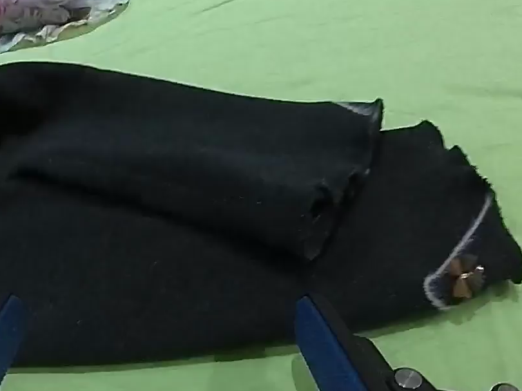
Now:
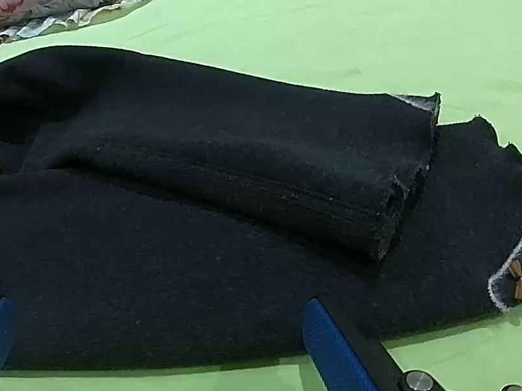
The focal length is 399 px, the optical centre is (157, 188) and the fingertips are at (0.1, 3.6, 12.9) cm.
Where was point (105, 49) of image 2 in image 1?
[66, 65]
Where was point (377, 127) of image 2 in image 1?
[317, 134]
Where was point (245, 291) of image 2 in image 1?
[178, 292]
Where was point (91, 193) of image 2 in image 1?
[44, 203]
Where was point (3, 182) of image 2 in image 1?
out of view
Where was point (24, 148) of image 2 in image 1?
out of view
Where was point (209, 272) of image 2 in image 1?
[146, 274]
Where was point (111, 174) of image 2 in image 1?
[62, 185]
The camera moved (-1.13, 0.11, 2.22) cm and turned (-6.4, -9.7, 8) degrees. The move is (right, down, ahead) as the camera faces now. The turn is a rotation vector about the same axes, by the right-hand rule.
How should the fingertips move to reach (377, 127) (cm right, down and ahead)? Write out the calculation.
Match in image 1: (317, 134)
Lens distortion: too large to triangulate
Depth by eye ≈ 16.8 cm
Right of the camera ≈ 10.5 cm
Down from the camera ≈ -2.9 cm
Offset = (right, down, depth) − fingertips = (10.5, -2.9, 16.8) − (0.1, 3.6, 12.9) = (10.4, -6.5, 3.9) cm
Between the fingers? no
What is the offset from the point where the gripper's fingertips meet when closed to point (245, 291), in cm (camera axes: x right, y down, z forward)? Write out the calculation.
Match in image 1: (178, 292)
Lens distortion: too large to triangulate
Depth by eye ≈ 14.5 cm
Right of the camera ≈ 3.3 cm
Down from the camera ≈ 3.9 cm
Offset = (right, down, depth) − fingertips = (3.3, 3.9, 14.5) − (0.1, 3.6, 12.9) = (3.2, 0.3, 1.6) cm
Between the fingers? maybe
